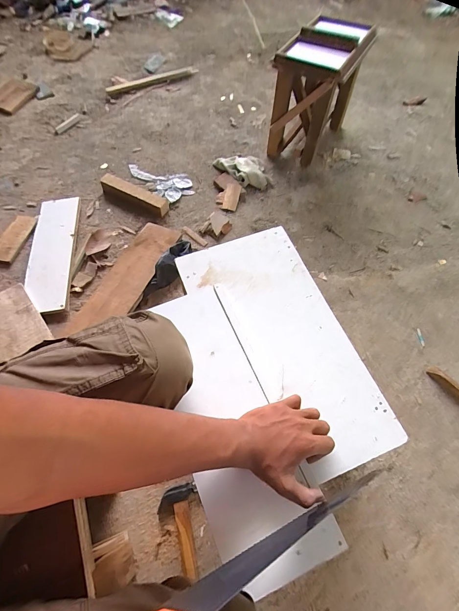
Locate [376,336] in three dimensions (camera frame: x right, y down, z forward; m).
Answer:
(0.384, 0.080, 0.807)

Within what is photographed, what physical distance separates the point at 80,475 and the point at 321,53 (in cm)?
121.6

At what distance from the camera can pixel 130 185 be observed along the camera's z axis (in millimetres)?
1000

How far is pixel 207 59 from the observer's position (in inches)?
59.00

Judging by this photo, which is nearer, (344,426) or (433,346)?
(344,426)

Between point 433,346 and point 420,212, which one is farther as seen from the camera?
point 420,212

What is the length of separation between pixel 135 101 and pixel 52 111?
1.123 feet

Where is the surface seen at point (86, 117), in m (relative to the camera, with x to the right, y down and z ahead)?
(-0.572, -0.757, 1.234)

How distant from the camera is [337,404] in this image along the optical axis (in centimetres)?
46.1

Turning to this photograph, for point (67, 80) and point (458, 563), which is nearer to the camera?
point (458, 563)

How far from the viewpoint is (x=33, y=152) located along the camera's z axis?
3.674 feet

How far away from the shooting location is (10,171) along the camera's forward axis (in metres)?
1.06

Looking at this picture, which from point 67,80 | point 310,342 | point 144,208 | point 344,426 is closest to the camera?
point 344,426

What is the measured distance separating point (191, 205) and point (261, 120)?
1.735ft

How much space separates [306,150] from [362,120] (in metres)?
0.43

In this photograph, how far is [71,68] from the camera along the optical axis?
1.49 m

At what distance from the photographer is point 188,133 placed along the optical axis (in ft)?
3.96

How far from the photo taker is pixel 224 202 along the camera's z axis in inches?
40.11

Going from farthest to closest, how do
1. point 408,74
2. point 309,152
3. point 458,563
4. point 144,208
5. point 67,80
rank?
point 408,74, point 67,80, point 309,152, point 144,208, point 458,563

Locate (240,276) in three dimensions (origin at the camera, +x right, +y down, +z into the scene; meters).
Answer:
(0.019, -0.054, 0.567)

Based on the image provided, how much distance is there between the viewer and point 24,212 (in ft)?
3.20

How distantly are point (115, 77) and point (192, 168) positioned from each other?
0.71 metres

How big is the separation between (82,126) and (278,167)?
0.79 meters
